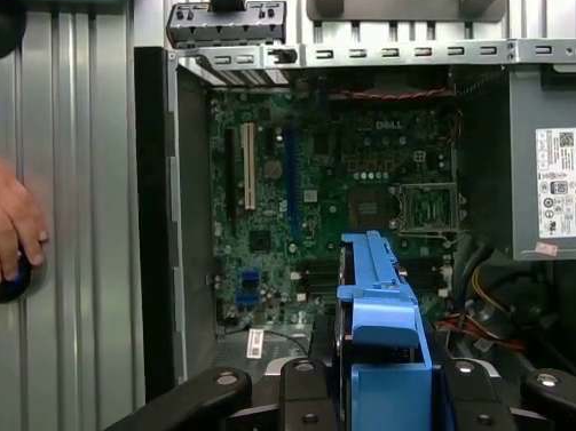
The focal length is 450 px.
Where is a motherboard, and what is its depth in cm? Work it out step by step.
Position in the image: (310, 168)
Opposite edges: (213, 211), (461, 204)
Apparent span = √((461 − 213)² + (211 − 204)²) = 248 px
Physical span ≈ 24.8 cm
Distance from the camera = focal length × physical span / apparent span = 450 × 24.8 / 248 = 45.0 cm
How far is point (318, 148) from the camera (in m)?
0.460
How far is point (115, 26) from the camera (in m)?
0.476
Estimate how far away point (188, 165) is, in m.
0.349
